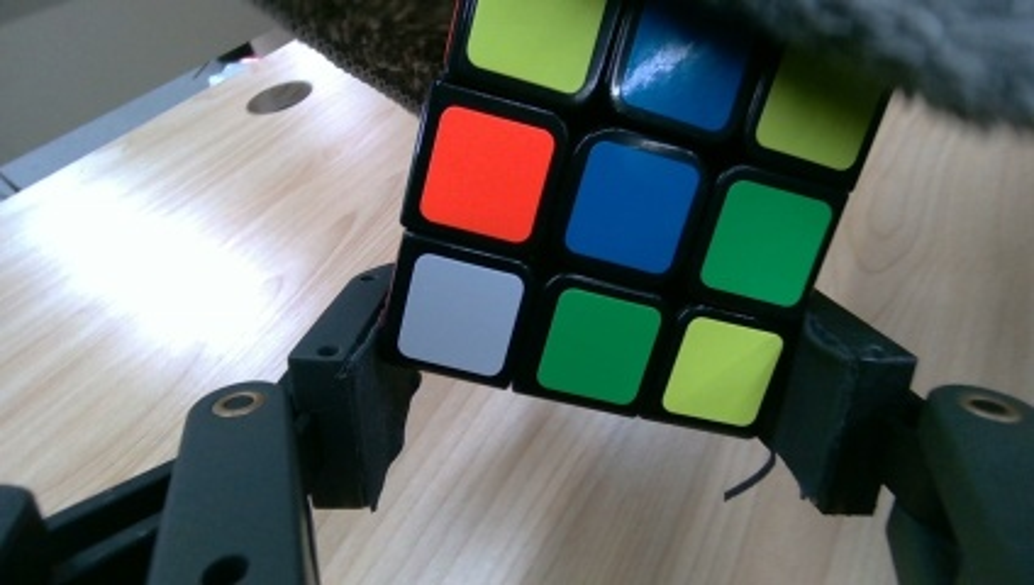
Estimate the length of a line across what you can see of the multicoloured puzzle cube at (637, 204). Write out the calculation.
Actual size ≈ 6.1 cm
Edges: (415, 151), (825, 249)
Size in pixels = √((825 - 415)² + (249 - 151)²) = 422 px
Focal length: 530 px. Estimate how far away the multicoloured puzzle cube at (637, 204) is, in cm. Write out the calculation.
Depth = focal length × actual size / size in pixels = 530 × 6.1 / 422 = 7.7 cm
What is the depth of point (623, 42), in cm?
6.9
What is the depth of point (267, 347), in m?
0.214
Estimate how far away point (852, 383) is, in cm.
7.1
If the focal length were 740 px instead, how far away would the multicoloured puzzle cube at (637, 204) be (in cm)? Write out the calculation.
Depth = focal length × actual size / size in pixels = 740 × 6.1 / 422 = 10.7 cm
